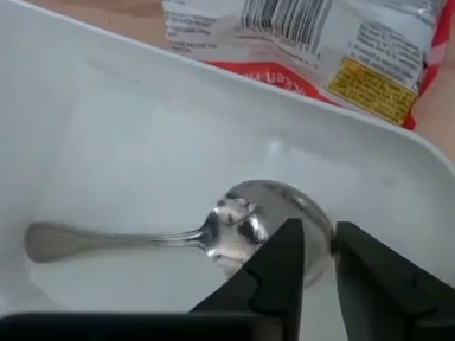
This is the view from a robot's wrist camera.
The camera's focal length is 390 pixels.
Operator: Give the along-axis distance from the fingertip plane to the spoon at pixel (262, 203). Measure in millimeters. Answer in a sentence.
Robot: The spoon at pixel (262, 203) lies ahead of the gripper tips, along the gripper axis, by 49 millimeters.
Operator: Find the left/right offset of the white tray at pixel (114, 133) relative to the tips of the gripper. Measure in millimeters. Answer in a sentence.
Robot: With respect to the gripper tips, the lateral displacement of the white tray at pixel (114, 133) is 98 millimeters to the left.
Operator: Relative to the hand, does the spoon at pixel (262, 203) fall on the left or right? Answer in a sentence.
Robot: With respect to the fingers, the spoon at pixel (262, 203) is located on the left.
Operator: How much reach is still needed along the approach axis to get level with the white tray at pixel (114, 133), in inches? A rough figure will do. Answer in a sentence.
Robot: Along the tool axis, the white tray at pixel (114, 133) sits beyond the tool tip by 4 inches.
